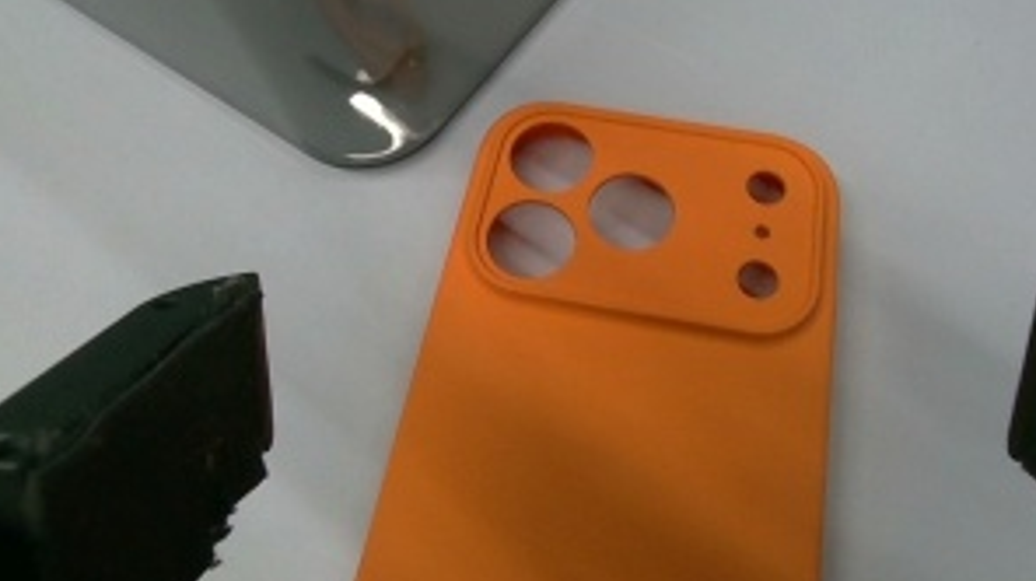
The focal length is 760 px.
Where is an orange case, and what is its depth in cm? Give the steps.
Position in the image: (596, 530)
Edges: (413, 380), (829, 405)
Apparent span = sqrt((829 - 413)^2 + (405 - 380)^2) = 417 px
Real span ≈ 7.4 cm
Distance from the camera = focal length * real span / apparent span = 760 * 7.4 / 417 = 13.5 cm
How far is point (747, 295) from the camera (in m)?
0.144
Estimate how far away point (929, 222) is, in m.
0.161
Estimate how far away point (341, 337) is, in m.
0.153
